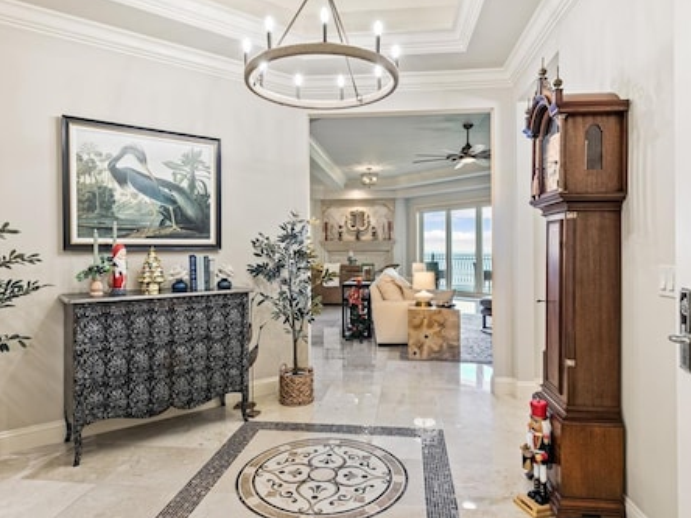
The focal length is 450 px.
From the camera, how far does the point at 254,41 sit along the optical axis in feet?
11.0

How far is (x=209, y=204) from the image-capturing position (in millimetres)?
3630

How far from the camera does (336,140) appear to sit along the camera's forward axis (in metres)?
7.11

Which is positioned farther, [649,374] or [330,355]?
[330,355]

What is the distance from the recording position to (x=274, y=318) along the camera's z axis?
3.89 meters

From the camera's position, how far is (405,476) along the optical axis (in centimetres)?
255

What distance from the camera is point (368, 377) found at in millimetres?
4527

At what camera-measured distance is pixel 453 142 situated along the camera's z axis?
24.4ft

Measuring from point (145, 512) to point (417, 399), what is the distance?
7.48ft

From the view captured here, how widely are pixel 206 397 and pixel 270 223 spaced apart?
1.55 m

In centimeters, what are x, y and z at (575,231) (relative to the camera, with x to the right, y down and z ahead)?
(104, -13, 205)

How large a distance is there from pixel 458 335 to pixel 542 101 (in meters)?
3.47

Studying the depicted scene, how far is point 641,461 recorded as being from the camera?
1.92 metres

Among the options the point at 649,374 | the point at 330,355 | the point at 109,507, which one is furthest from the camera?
the point at 330,355

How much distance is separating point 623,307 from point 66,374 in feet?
10.5

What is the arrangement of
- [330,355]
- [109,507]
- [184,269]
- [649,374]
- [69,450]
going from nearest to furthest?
1. [649,374]
2. [109,507]
3. [69,450]
4. [184,269]
5. [330,355]

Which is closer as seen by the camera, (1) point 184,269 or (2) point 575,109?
(2) point 575,109

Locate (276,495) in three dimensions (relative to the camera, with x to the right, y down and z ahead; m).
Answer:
(-0.36, 1.23, 2.36)

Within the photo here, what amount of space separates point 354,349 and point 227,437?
2838 millimetres

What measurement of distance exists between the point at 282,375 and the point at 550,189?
2537 mm

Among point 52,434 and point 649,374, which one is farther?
point 52,434

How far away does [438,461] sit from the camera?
2733mm

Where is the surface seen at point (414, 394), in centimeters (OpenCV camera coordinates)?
(61, 118, 397)
